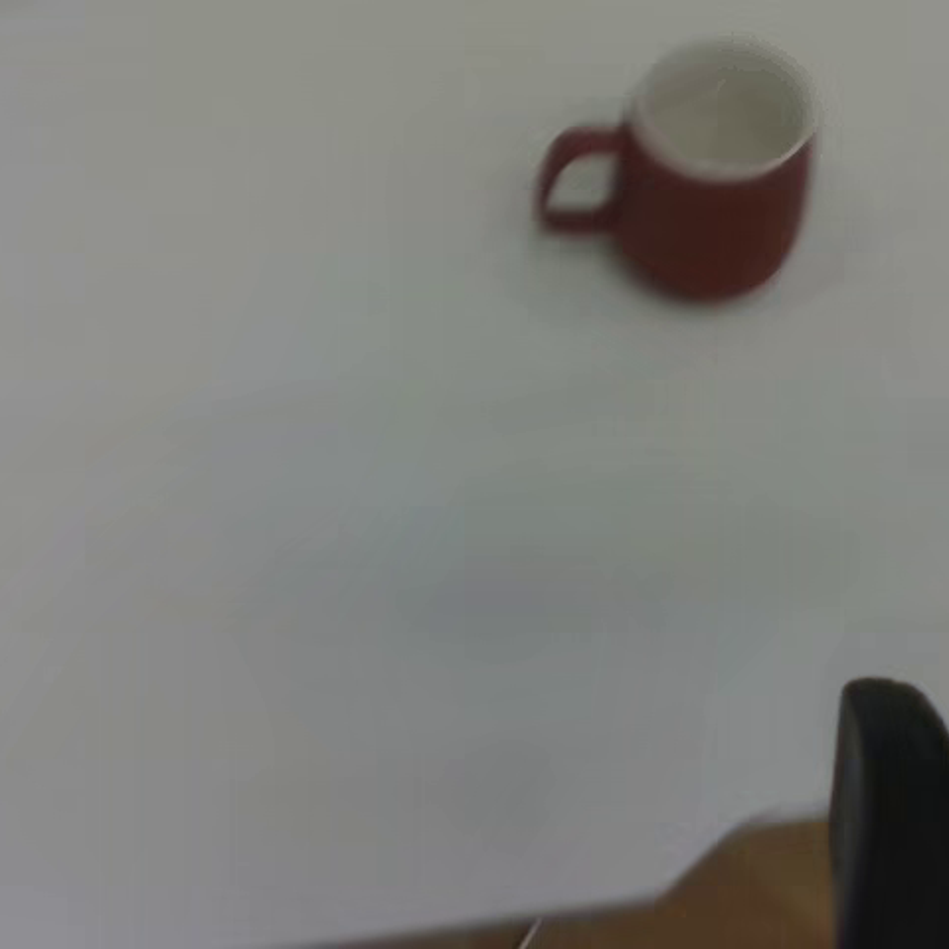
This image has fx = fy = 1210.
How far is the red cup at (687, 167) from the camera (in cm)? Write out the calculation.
True span ≈ 11.2 cm
Endpoints: (631, 270), (755, 44)
Span in the image = √((755 − 631)² + (270 − 44)²) = 258 px
Distance from the camera = focal length × true span / span in the image = 1210 × 11.2 / 258 = 52.5 cm
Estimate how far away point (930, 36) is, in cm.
65.9
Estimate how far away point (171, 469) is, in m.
0.512
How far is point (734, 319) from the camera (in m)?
0.567
